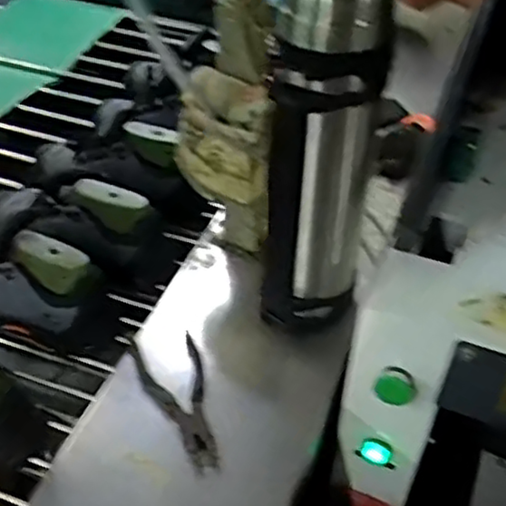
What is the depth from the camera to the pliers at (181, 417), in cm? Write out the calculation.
Opposite edges: (128, 338), (217, 467)
Physical span across the line of sight ≈ 17.3 cm
Apparent span = √((217 − 128)² + (467 − 338)²) = 157 px
Focal length ≈ 680 px
Depth = focal length × physical span / apparent span = 680 × 17.3 / 157 = 74.9 cm
